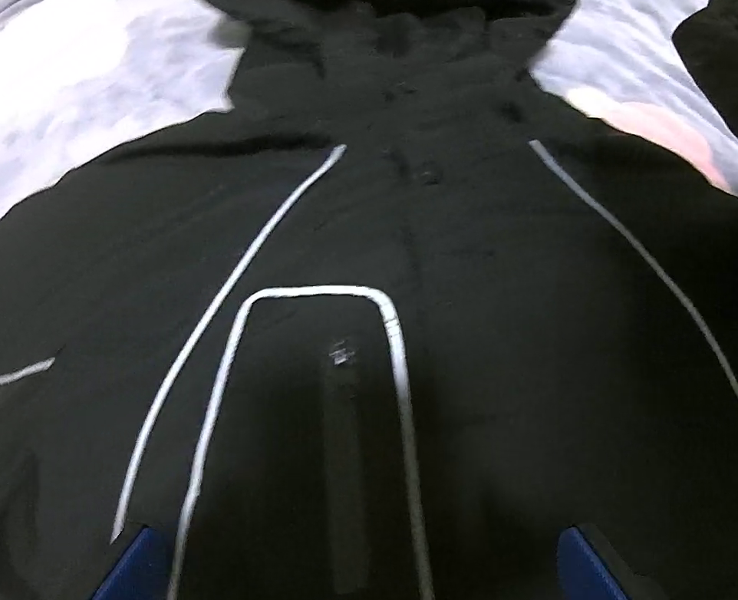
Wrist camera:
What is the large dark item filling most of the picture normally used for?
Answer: Wearing on the upper body
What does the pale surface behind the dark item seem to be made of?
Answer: It seems to be made of soft fabric.
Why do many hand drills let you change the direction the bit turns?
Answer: Reversing the direction lets you back out screws or free a stuck bit.
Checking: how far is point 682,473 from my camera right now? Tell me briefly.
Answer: Approximately 0.177m.
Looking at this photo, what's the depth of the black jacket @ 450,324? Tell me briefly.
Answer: It's 0.206m away.
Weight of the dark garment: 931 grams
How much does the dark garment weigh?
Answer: 931 grams
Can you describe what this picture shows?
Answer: A black jacket with thin light-coloured lines is spread out on a pale, soft-looking surface with a pink patch, and blue gripper tips show at the bottom corners.
